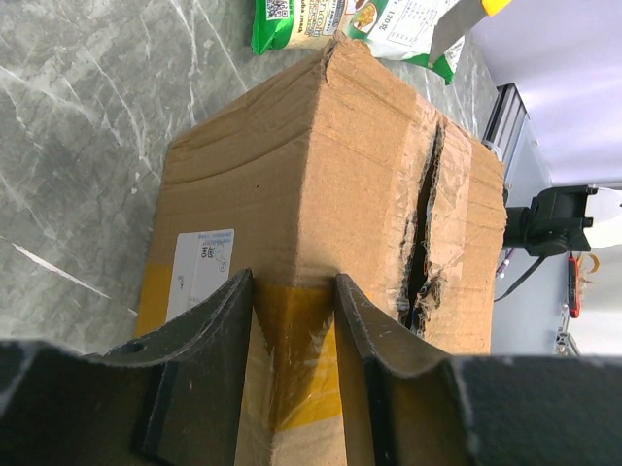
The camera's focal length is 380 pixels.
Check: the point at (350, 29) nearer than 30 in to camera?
Yes.
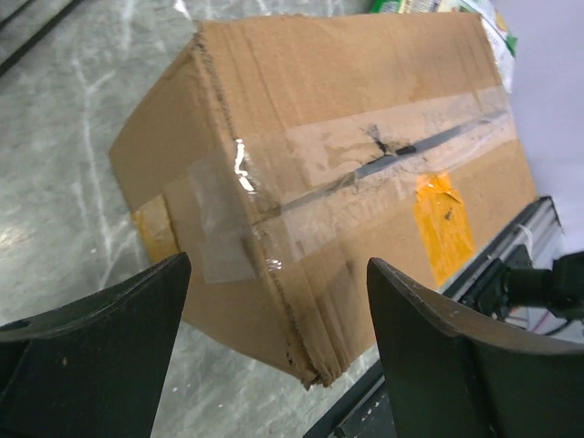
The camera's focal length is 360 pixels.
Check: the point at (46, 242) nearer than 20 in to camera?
Yes.
